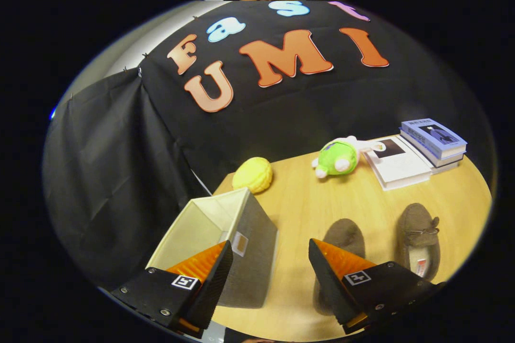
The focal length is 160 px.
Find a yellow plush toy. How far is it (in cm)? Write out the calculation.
Pixel: (252, 176)
Edge pixels: (236, 170), (272, 178)
Span in pixels = sqrt((272 - 236)**2 + (178 - 170)**2) = 37 px
Physical span ~ 12.8 cm
Depth = focal length * physical span / span in pixels = 160 * 12.8 / 37 = 55.4 cm
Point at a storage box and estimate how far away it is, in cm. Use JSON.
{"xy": [222, 217], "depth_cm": 36.4}
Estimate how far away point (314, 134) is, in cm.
67.1
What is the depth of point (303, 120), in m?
0.64
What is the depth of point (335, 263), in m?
0.09
